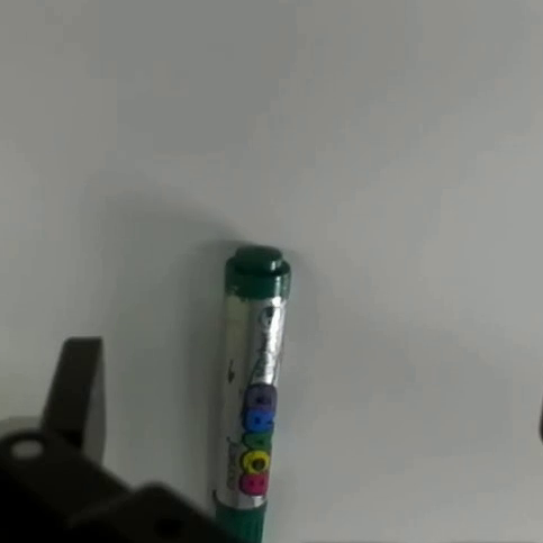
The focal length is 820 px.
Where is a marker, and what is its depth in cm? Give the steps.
Pixel: (258, 269)
Opposite edges: (220, 393), (277, 398)
Size in the image = √((277 − 220)² + (398 − 393)²) = 57 px
Real size ≈ 1.8 cm
Depth = focal length × real size / size in the image = 820 × 1.8 / 57 = 25.9 cm
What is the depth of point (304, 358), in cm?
27.2
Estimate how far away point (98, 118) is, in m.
0.24
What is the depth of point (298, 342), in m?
0.27
